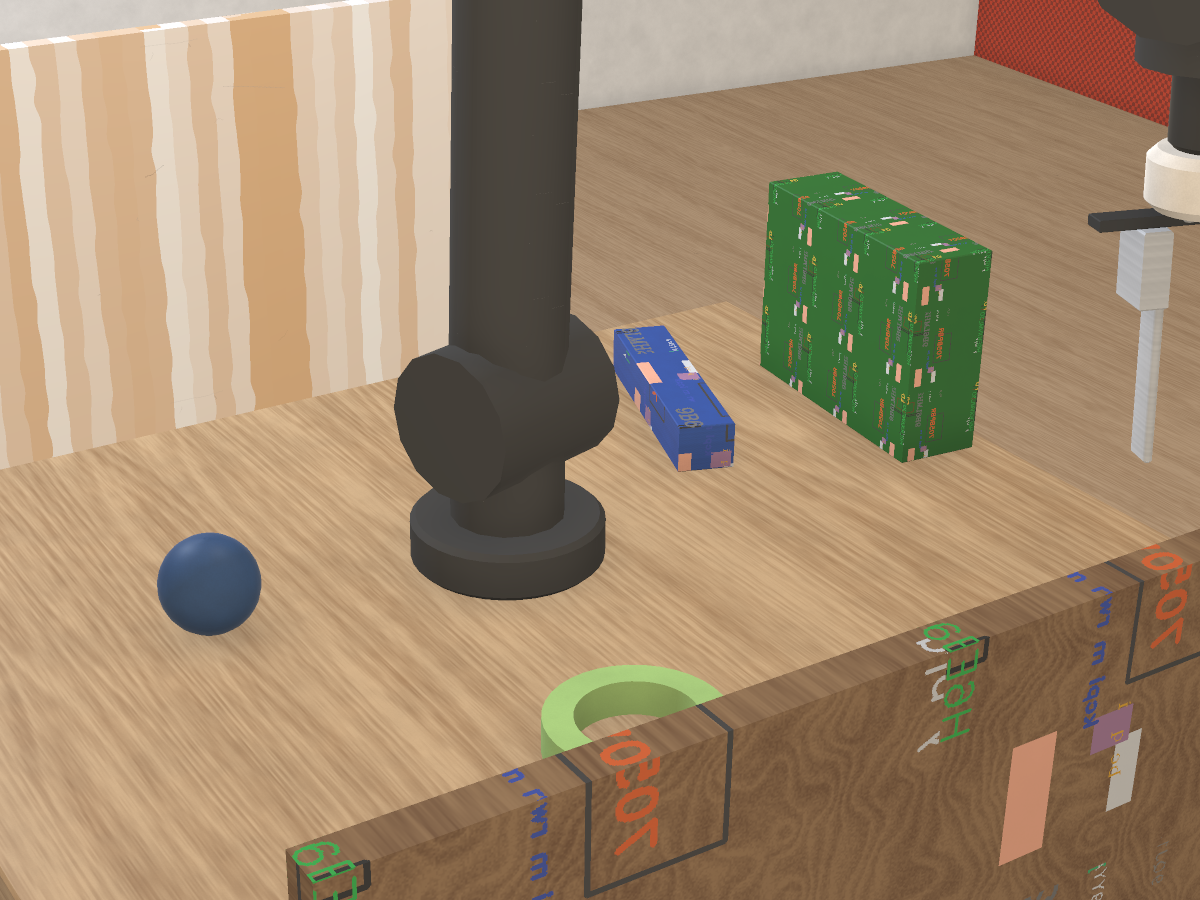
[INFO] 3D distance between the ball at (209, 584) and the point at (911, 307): 1.9 feet
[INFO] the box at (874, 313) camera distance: 5.1 feet
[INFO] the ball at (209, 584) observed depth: 4.2 feet
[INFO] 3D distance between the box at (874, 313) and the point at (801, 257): 0.4 feet
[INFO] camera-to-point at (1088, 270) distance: 13.2 feet
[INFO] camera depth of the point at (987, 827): 2.7 feet
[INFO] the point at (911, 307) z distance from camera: 5.0 feet
